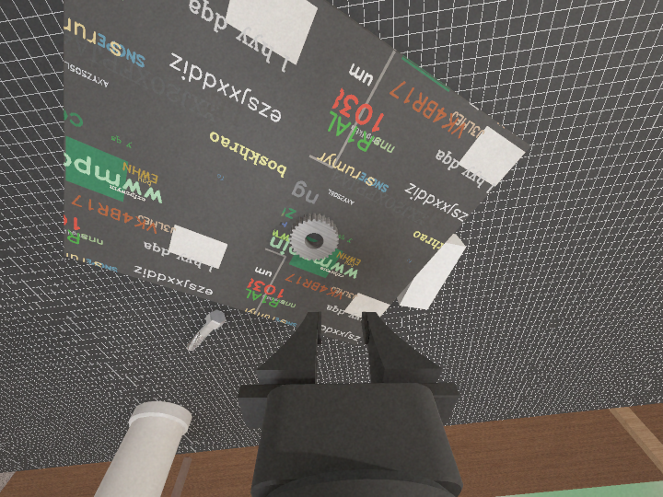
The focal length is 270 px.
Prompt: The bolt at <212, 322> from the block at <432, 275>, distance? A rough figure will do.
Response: Around 250 millimeters

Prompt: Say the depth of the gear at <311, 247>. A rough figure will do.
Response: Around 200 millimeters

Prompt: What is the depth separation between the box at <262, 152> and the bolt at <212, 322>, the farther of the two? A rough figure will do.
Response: Around 146 millimeters

